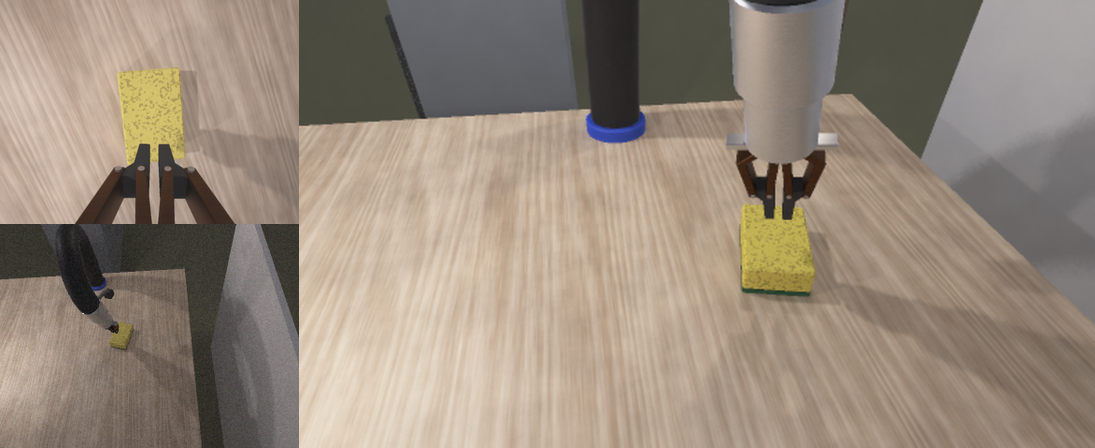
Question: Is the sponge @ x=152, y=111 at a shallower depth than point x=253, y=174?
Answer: Yep.

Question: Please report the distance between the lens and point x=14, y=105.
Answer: 0.213 metres.

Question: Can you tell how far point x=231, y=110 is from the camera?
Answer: 0.243 metres.

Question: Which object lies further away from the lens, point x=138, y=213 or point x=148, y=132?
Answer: Point x=148, y=132.

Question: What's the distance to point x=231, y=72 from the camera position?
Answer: 0.236 metres.

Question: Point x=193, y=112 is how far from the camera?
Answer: 0.237 metres.

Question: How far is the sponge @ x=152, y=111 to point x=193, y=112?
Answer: 0.072 metres.

